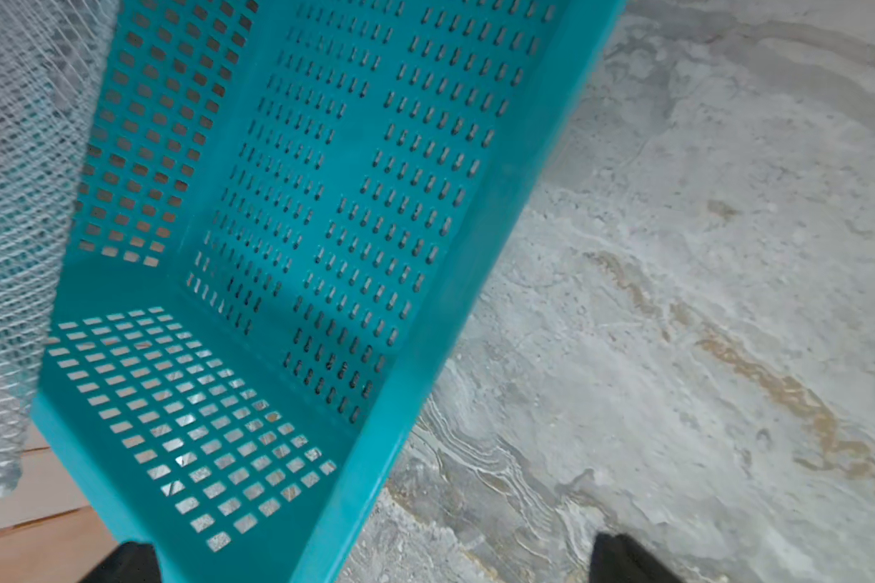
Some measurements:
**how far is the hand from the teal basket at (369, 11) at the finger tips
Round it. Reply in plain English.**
27 centimetres in a straight line.

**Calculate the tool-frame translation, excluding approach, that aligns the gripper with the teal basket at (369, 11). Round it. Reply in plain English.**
Move the gripper 1 centimetre to the left and 9 centimetres up.

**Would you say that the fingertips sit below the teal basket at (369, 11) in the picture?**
Yes.

